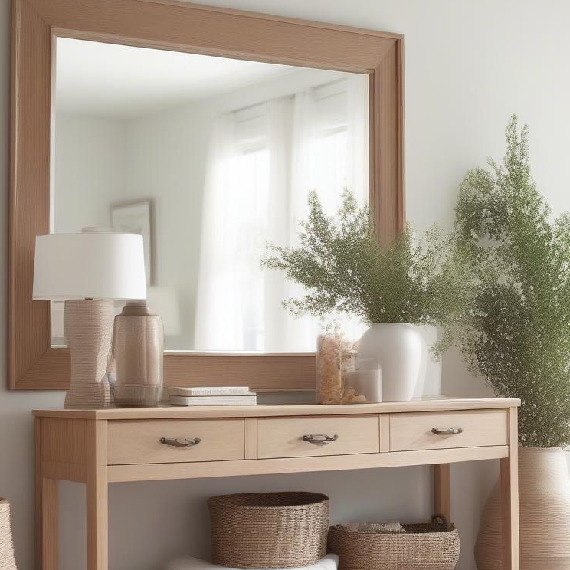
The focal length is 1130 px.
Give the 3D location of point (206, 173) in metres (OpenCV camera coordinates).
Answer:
(-0.24, -0.34, 3.47)

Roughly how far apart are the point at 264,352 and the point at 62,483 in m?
0.74

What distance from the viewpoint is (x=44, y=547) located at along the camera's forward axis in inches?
120

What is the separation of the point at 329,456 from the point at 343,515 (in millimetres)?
559

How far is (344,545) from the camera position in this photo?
3.34m

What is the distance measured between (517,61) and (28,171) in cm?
195

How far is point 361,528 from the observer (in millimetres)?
3482

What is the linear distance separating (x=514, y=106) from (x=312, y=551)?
187 cm

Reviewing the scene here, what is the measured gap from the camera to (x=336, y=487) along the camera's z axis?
11.9 feet

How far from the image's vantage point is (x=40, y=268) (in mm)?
2997

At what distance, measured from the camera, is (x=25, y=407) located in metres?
3.14

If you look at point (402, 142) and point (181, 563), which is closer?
point (181, 563)

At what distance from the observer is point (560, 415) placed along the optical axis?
3.82 m

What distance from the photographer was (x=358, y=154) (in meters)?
3.76

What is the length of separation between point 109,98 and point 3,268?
0.59 m

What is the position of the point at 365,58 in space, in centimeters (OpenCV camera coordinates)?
(27, -75, 379)

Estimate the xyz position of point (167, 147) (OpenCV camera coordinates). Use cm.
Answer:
(-35, -41, 340)

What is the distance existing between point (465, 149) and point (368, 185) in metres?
0.47

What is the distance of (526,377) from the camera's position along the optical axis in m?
3.83

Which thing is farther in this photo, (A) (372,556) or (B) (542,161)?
(B) (542,161)
